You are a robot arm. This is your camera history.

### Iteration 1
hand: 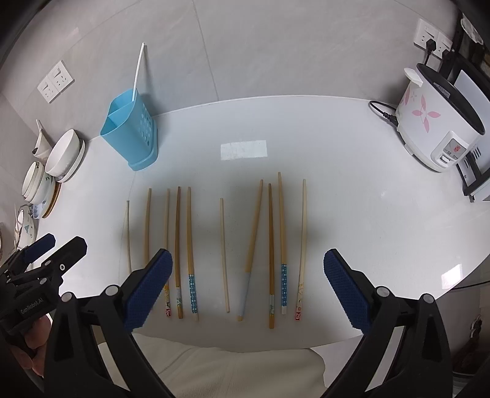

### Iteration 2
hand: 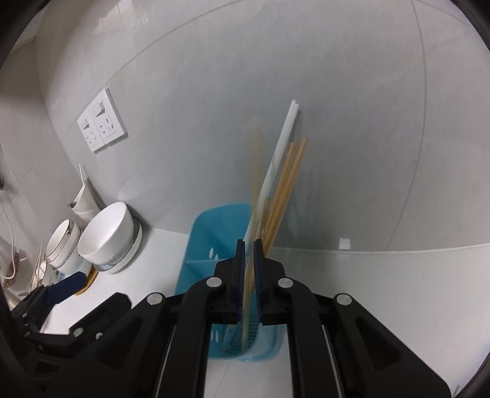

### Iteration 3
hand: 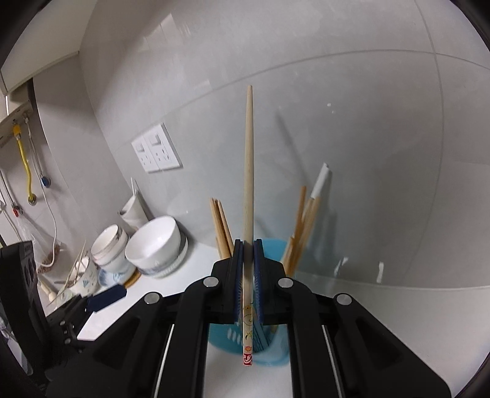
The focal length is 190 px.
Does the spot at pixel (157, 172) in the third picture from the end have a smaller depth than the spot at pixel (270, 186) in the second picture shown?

No.

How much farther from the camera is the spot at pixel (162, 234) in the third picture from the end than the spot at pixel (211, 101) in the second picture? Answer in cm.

13.8 centimeters.

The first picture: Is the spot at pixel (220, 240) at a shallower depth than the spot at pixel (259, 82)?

Yes.

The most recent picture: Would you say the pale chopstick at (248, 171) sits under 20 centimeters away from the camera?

Yes.

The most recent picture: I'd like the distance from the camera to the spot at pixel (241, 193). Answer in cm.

28.9 centimeters.

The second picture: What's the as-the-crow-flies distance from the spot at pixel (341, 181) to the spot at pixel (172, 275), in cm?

31.8 centimeters.

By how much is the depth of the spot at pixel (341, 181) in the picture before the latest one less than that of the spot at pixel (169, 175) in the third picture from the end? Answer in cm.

17.6 centimeters.

